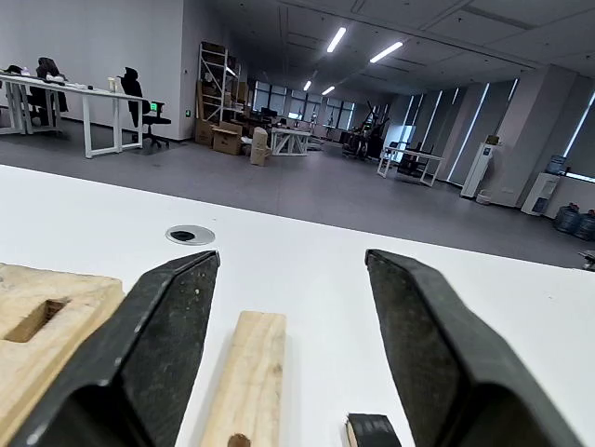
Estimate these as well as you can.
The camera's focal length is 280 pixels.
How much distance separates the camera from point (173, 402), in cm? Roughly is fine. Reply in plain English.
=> The z-distance from the camera to point (173, 402) is 7 cm.
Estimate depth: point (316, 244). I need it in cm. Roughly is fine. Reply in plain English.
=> The camera is separated from point (316, 244) by 40 cm.
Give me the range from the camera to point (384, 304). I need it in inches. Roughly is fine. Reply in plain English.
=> Point (384, 304) lies at roughly 3 in from the camera.
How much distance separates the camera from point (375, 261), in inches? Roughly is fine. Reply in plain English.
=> Along the camera's viewing axis, point (375, 261) is 4 in out.
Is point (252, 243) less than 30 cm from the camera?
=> No.
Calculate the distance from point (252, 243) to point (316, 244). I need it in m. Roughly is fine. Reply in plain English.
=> The segment joining point (252, 243) and point (316, 244) has a length of 0.09 m.
